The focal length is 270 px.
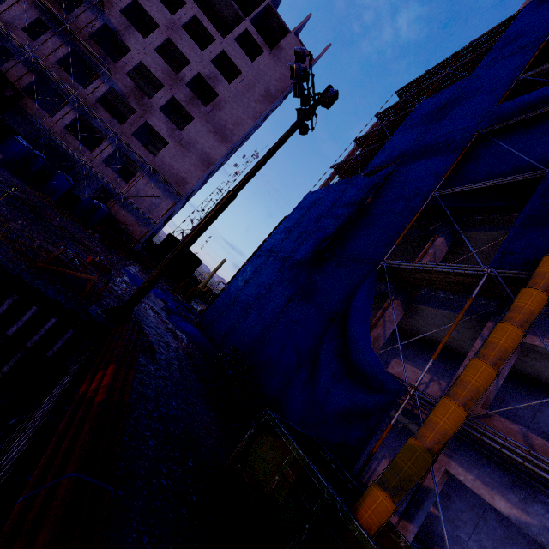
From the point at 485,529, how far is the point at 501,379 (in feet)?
16.8

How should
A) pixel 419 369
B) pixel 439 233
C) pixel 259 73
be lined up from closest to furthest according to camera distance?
1. pixel 439 233
2. pixel 419 369
3. pixel 259 73

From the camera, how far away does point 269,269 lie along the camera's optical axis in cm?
2009

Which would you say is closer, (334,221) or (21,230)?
(21,230)

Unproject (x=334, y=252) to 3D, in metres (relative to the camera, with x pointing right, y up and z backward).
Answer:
(3.22, 1.17, -14.63)

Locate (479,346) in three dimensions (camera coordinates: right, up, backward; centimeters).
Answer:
(605, -212, -812)

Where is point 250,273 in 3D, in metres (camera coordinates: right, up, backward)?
(-1.96, 0.11, -22.80)

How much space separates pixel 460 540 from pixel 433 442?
750 cm

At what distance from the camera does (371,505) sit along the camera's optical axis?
14.4 feet

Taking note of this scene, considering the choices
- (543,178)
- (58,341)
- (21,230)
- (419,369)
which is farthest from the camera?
(419,369)

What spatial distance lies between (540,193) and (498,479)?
304 inches

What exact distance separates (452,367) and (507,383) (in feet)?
6.72

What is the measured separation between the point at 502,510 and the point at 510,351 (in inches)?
139

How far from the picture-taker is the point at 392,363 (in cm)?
1468

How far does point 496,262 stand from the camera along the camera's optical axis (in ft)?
24.8

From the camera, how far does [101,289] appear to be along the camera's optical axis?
9.22 m

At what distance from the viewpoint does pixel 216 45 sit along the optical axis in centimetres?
3016

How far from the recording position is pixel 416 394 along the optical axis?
22.0 feet

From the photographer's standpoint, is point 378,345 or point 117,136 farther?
point 117,136

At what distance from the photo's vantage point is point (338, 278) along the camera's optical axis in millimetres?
12695

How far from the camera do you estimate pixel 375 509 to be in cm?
435

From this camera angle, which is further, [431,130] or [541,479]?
[431,130]

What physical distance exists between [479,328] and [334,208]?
11482mm
